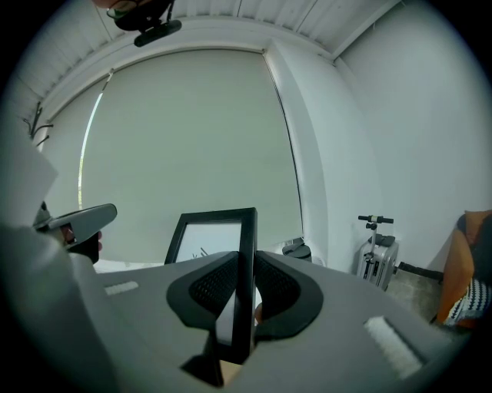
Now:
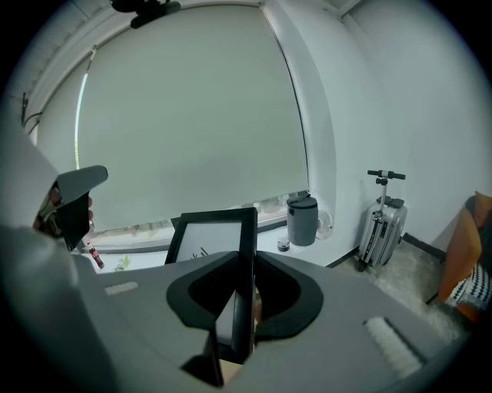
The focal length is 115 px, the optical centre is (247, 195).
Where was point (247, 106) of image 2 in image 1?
[247, 161]
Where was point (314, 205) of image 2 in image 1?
[308, 254]
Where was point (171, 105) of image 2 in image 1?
[178, 154]
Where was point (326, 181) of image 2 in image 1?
[319, 229]
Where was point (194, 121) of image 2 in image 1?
[199, 173]
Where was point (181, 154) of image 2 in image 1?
[184, 203]
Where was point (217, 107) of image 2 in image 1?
[220, 161]
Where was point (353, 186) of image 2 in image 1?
[344, 231]
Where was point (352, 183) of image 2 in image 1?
[343, 228]
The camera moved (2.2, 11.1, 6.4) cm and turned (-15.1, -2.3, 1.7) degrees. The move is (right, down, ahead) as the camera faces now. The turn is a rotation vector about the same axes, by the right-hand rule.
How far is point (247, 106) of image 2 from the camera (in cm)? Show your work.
Match in image 1: (247, 161)
Lens distortion: too large to triangulate
Estimated depth ≈ 54.7 cm
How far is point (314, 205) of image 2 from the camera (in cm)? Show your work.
Match in image 1: (308, 254)
Lens distortion: too large to triangulate
Estimated depth ≈ 56.4 cm
